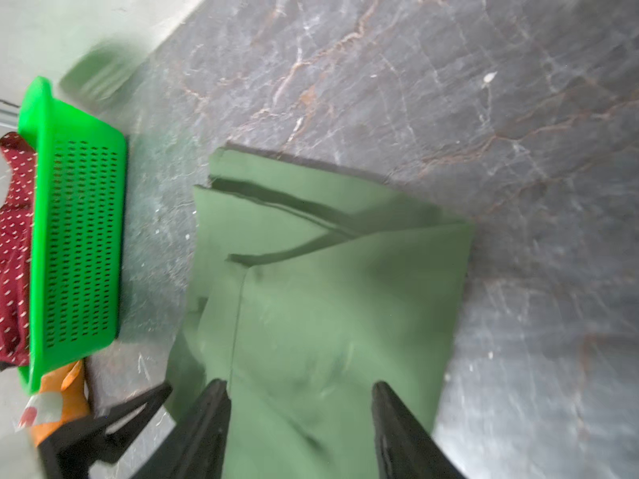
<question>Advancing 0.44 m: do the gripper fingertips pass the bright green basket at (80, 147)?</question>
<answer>yes</answer>
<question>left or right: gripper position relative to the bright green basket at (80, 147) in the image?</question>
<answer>right</answer>
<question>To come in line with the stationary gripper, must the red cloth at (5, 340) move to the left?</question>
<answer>no</answer>
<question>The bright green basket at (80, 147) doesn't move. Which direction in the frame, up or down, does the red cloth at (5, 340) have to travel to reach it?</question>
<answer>up</answer>
